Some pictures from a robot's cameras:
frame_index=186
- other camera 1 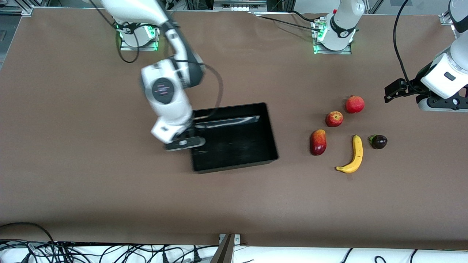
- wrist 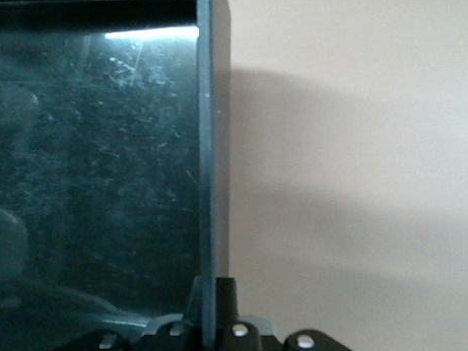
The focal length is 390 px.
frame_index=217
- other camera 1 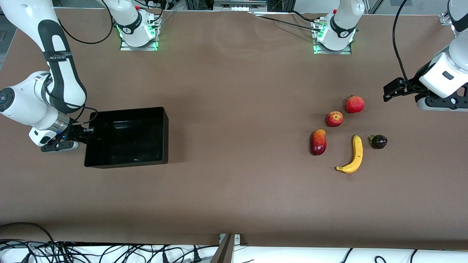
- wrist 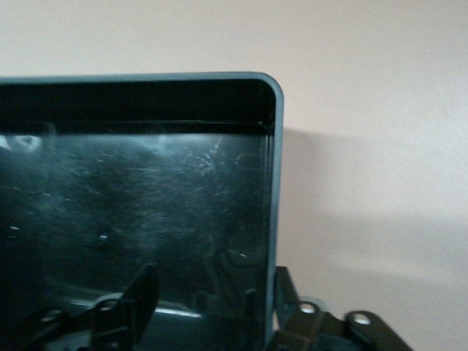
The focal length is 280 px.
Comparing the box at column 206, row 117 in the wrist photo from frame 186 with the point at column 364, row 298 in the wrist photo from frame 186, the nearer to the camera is the box at column 206, row 117 in the wrist photo from frame 186.
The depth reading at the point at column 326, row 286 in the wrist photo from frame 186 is 0.322 m.
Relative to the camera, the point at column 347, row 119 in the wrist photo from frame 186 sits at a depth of 0.307 m.
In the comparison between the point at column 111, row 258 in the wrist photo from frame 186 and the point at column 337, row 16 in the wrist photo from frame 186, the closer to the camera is the point at column 111, row 258 in the wrist photo from frame 186.
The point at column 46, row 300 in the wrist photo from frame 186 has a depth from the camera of 0.234 m.
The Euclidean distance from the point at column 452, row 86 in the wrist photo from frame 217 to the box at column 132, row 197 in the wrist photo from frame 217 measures 0.268 m.
